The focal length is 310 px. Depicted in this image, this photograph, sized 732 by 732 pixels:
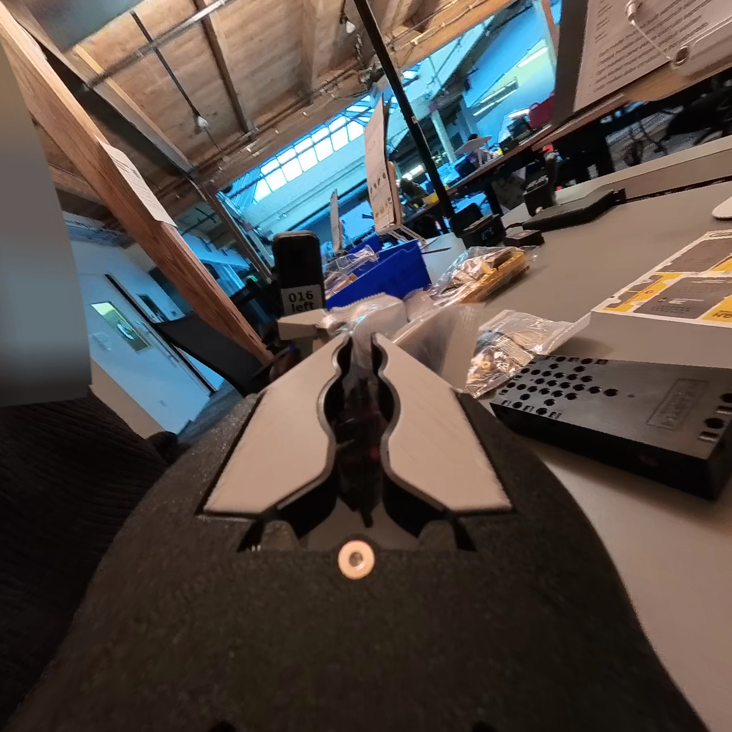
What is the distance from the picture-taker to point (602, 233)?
396 mm

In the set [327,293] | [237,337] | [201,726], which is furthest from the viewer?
[237,337]

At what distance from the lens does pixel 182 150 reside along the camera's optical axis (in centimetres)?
462.3

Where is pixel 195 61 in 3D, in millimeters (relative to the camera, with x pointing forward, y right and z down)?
(3517, -1950, -3482)

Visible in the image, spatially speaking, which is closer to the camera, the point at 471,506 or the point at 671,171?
the point at 471,506

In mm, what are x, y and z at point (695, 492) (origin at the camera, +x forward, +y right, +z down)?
(128, 138, 53)

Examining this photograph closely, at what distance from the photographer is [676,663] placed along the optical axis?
0.098 meters

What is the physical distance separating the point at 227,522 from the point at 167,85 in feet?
17.477

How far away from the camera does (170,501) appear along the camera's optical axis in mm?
65

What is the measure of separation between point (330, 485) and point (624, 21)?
1.544ft

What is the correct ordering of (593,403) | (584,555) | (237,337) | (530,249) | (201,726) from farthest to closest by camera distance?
1. (237,337)
2. (530,249)
3. (593,403)
4. (584,555)
5. (201,726)

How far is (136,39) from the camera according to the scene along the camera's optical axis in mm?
2898

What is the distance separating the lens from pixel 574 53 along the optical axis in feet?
1.088

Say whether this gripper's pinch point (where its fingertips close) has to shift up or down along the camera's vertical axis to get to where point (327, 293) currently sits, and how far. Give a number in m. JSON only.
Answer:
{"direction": "up", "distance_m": 0.145}

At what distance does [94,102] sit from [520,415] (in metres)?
4.807

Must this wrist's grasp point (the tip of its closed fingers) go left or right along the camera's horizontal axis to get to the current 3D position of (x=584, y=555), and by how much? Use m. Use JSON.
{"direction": "right", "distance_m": 0.040}

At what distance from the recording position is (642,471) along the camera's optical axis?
144mm

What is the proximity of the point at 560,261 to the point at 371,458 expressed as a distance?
0.399 metres

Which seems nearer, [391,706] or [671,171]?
[391,706]

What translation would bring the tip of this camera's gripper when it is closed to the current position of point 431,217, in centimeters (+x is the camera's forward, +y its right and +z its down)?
(453.6, 99.8, -225.3)

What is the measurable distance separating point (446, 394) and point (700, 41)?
344 mm

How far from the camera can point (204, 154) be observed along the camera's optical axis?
498.8 centimetres

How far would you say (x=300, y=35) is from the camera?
409.1 centimetres

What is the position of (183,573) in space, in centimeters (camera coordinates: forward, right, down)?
(5.4, -3.2, 3.6)

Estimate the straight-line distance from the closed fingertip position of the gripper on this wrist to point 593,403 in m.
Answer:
0.127

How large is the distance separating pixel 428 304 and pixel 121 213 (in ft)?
6.285

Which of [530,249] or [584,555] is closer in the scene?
[584,555]
